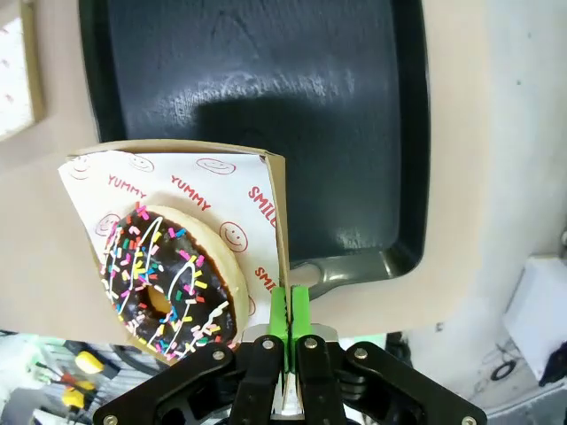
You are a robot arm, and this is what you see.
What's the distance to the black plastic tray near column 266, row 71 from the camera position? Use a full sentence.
Judging by eye, the black plastic tray near column 266, row 71 is 9.8 inches from the camera.
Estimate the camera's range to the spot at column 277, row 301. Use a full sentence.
The depth at the spot at column 277, row 301 is 5.2 inches.
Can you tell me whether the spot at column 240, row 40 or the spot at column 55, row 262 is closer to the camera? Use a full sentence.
Between the spot at column 240, row 40 and the spot at column 55, row 262, the one closer to the camera is the spot at column 240, row 40.
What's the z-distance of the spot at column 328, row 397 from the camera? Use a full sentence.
The depth at the spot at column 328, row 397 is 2.9 inches.
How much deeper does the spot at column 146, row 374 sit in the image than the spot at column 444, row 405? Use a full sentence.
The spot at column 146, row 374 is farther from the camera than the spot at column 444, row 405 by 22.8 inches.
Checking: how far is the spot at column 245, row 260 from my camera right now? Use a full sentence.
The camera's distance to the spot at column 245, row 260 comes out to 6.1 inches.
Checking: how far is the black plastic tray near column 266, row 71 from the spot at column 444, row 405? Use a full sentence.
In the real scene, the black plastic tray near column 266, row 71 and the spot at column 444, row 405 are separated by 10.1 inches, point to point.
